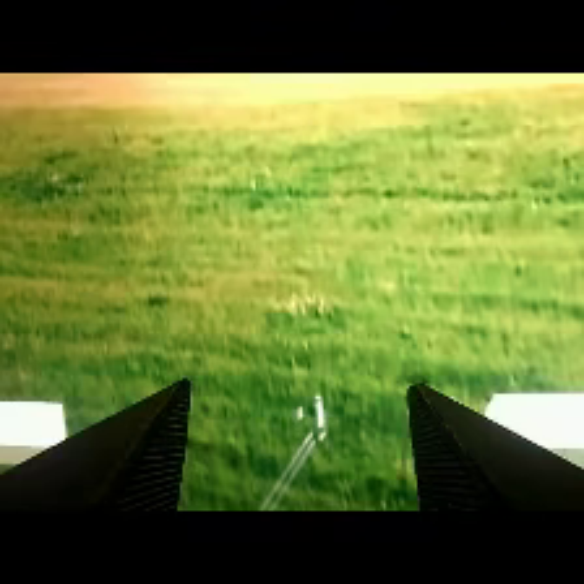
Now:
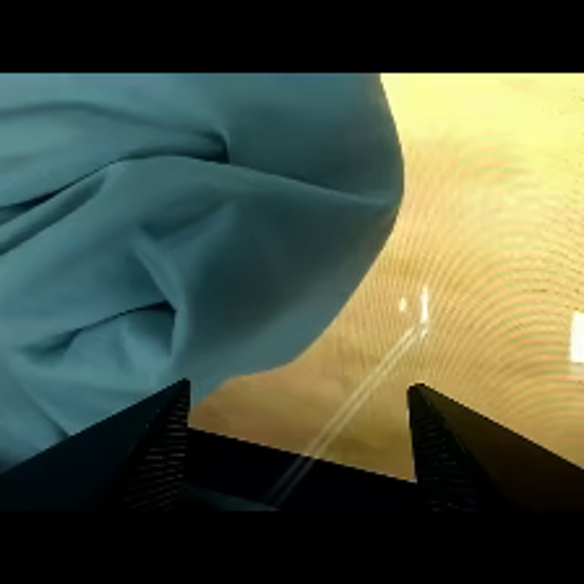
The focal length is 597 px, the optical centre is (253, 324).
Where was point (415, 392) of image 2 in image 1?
on the gripper
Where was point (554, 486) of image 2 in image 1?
on the gripper
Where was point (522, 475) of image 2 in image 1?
on the gripper
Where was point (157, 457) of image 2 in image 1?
on the gripper
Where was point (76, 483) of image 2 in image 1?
on the gripper
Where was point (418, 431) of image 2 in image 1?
on the gripper
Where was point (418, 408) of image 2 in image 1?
on the gripper
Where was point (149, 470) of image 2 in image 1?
on the gripper
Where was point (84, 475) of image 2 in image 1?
on the gripper
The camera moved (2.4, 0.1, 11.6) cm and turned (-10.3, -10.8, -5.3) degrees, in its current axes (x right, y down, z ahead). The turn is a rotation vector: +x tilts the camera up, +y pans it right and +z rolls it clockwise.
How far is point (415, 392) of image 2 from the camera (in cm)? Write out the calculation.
Match in image 1: it moves with the camera, so can't triangulate
Depth ≈ 16.0 cm
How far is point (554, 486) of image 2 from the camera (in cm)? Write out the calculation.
Match in image 1: it moves with the camera, so can't triangulate
Depth ≈ 10.3 cm
